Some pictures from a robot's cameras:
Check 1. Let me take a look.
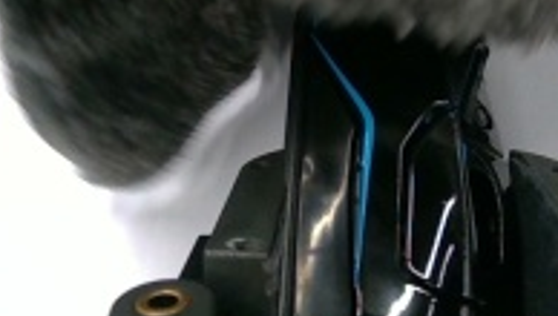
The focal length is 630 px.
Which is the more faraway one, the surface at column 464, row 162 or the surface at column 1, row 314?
the surface at column 1, row 314
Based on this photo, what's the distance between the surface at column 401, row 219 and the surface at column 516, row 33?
30 mm
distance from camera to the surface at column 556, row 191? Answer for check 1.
80 mm
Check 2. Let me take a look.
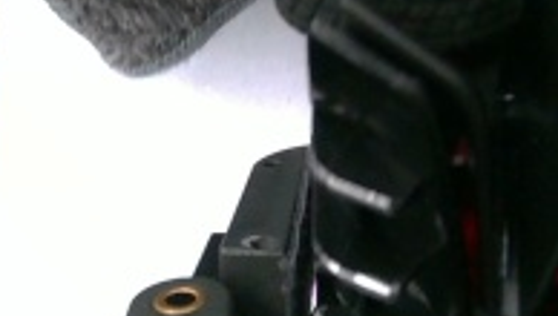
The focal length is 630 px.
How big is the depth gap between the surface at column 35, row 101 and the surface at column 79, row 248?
28 mm
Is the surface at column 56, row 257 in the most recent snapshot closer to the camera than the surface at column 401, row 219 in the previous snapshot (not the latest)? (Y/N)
N
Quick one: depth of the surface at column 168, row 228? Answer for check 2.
152 mm
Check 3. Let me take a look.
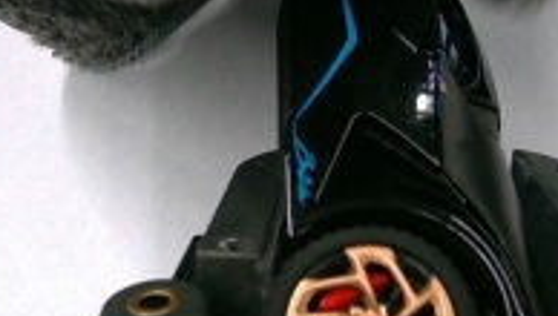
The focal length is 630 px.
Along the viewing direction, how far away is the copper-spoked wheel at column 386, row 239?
68 mm
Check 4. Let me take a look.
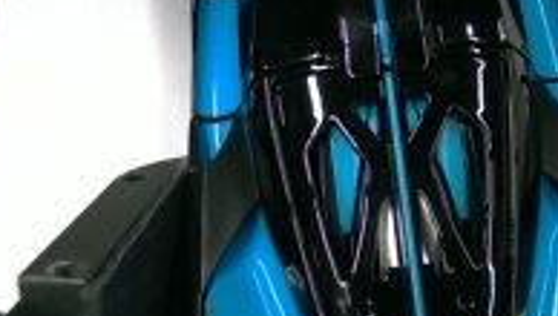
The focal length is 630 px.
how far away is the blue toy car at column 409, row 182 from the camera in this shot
75 mm
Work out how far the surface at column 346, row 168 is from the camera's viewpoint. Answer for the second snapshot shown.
64 mm
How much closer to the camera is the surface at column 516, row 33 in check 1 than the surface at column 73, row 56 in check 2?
107 mm
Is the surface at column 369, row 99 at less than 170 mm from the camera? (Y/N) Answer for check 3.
Y
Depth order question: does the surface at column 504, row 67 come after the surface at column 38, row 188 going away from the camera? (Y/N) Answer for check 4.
N
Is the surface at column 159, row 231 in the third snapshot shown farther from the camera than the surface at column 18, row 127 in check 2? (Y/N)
N
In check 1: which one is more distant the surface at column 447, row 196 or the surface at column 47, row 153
the surface at column 47, row 153
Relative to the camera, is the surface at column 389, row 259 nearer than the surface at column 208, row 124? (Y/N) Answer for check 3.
Y
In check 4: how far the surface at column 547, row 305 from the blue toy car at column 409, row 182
21 mm
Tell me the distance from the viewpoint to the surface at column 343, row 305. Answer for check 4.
72 mm
